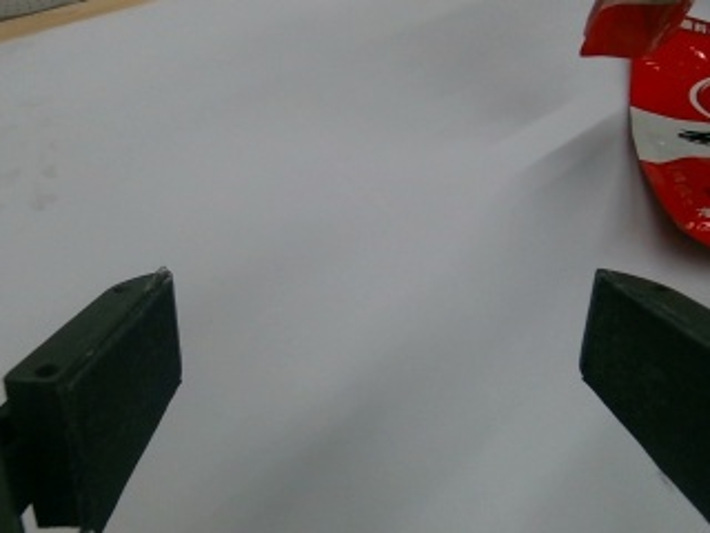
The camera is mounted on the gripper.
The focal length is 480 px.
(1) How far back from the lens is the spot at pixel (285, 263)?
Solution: Along the camera's viewing axis, the spot at pixel (285, 263) is 20.3 centimetres out.
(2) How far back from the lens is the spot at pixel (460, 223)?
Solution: Along the camera's viewing axis, the spot at pixel (460, 223) is 22.1 centimetres out.
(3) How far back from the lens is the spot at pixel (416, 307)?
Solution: Along the camera's viewing axis, the spot at pixel (416, 307) is 19.0 centimetres out.
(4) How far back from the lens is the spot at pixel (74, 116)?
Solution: Along the camera's viewing axis, the spot at pixel (74, 116) is 26.5 centimetres out.
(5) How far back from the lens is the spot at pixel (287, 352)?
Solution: Along the camera's viewing axis, the spot at pixel (287, 352) is 17.5 centimetres out.
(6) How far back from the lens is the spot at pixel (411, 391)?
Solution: Along the camera's viewing axis, the spot at pixel (411, 391) is 16.7 centimetres out.
